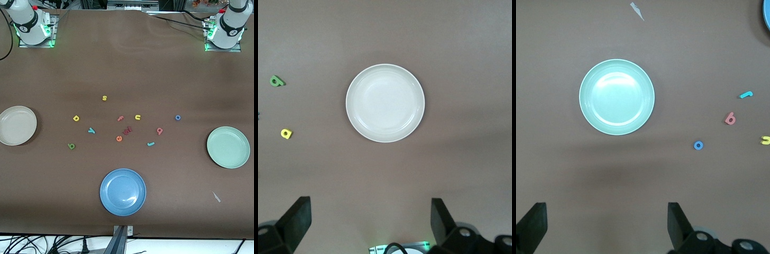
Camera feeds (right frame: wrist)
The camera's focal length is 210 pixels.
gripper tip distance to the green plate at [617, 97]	0.41 m.
